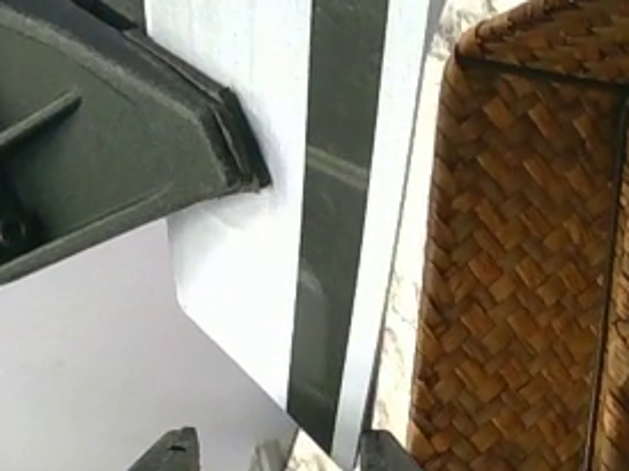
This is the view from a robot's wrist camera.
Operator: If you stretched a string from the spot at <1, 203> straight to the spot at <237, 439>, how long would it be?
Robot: 575 millimetres
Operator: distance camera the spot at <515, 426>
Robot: 319 millimetres
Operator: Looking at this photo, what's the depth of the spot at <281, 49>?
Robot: 122 millimetres
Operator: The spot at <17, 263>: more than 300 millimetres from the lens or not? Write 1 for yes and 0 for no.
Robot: 0
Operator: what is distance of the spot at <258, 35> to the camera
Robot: 125 millimetres
